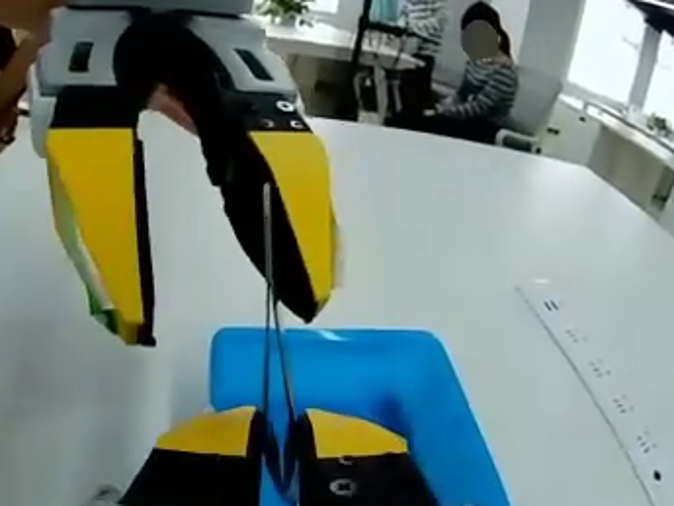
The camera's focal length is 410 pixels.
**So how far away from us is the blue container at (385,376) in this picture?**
Around 23.3 cm

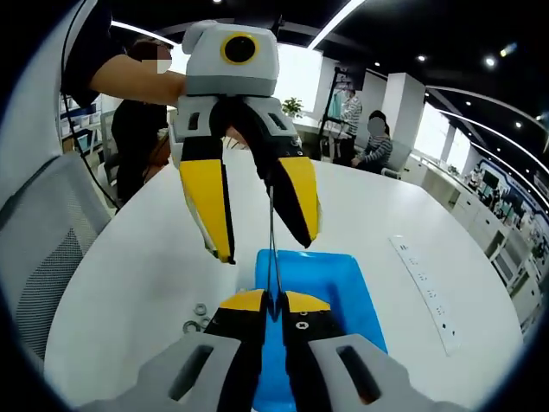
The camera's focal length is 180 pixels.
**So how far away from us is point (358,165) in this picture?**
Around 183.7 cm

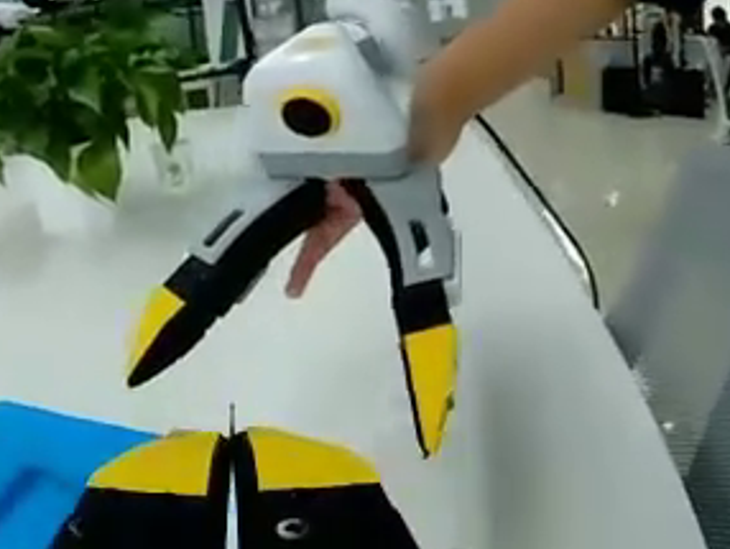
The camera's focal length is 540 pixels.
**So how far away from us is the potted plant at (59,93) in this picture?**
Around 53.7 cm

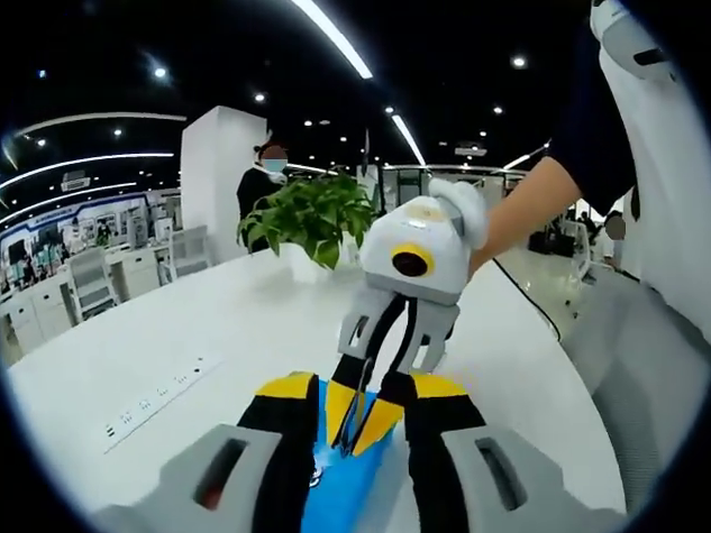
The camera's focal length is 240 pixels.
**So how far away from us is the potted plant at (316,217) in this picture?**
Around 59.6 cm

